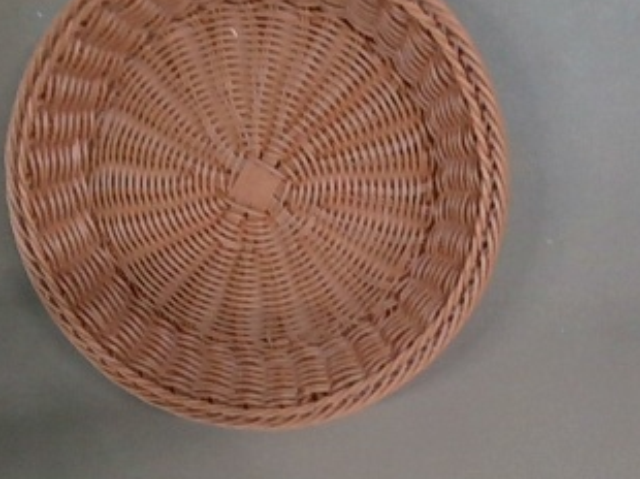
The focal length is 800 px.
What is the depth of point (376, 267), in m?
0.512
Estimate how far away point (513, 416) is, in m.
0.546
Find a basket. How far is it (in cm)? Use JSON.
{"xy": [257, 149], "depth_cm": 49.7}
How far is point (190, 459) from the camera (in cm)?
57.5
